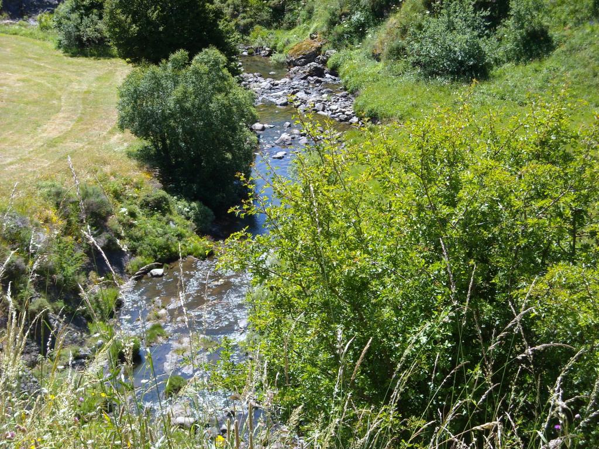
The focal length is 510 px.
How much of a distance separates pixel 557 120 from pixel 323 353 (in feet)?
13.1

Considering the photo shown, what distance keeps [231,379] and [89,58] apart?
35.1 metres

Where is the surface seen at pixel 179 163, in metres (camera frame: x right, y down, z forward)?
(-4.61, -2.34, 19.50)

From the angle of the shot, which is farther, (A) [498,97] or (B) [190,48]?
(B) [190,48]

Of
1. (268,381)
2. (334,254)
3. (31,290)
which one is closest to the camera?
(268,381)

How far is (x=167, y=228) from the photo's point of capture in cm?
1634

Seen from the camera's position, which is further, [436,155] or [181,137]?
[181,137]

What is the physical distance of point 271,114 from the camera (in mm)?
27953

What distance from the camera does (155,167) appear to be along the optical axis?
63.0 ft

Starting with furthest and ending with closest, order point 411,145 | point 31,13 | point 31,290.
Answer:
point 31,13
point 31,290
point 411,145

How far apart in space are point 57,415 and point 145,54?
2612 cm

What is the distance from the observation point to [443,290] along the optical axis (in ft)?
15.0

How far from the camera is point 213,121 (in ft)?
59.8

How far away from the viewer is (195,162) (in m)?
19.1

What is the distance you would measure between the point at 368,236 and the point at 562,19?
22.7 metres

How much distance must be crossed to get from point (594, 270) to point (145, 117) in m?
17.0

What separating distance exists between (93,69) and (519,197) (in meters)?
32.4

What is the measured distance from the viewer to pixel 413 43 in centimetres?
2656

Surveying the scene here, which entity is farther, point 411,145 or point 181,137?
point 181,137

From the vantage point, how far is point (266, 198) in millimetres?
5703

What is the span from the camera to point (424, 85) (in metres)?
24.2

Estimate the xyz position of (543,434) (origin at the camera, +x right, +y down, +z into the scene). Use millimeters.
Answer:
(1133, 978, 2352)

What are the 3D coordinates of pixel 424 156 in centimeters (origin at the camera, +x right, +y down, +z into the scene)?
(145, -78, 584)
